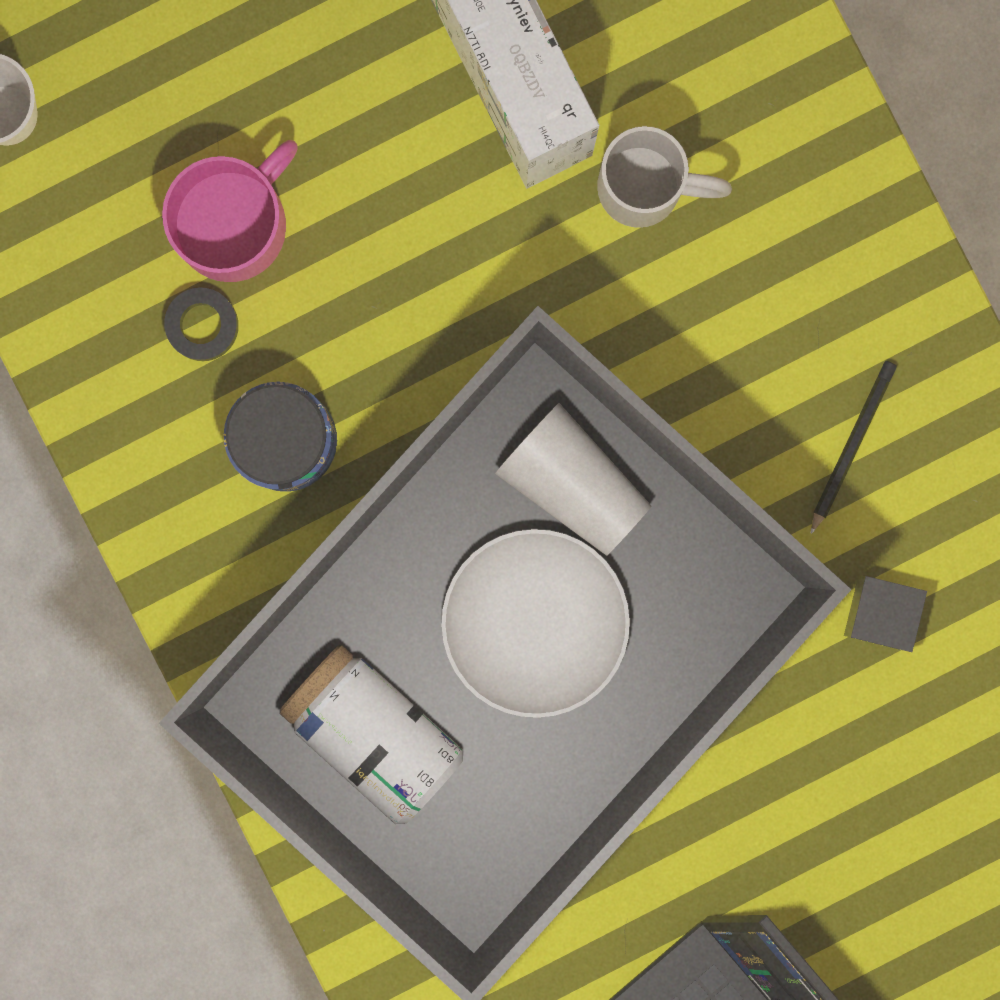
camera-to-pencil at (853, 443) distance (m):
2.34
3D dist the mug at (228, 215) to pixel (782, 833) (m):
0.65
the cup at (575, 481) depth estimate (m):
2.28
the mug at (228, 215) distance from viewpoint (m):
2.35
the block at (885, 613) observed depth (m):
2.30
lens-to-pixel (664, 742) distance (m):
2.34
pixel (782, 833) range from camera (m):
2.34
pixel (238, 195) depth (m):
2.35
